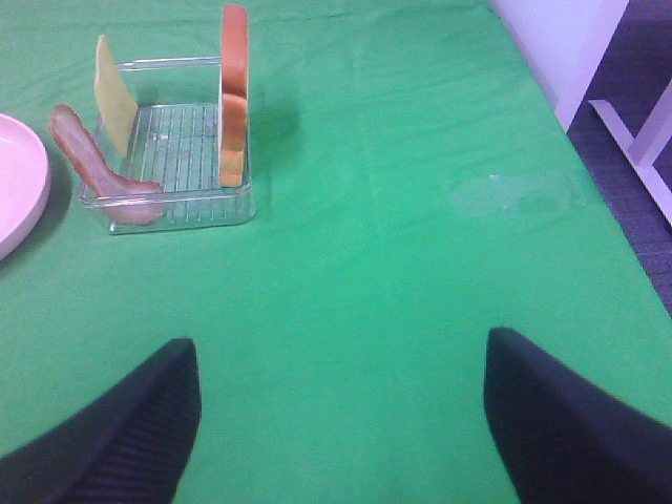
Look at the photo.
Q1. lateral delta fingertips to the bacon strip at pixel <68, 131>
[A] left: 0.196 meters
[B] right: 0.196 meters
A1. A

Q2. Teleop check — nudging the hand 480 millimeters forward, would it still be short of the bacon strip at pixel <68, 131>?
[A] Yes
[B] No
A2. B

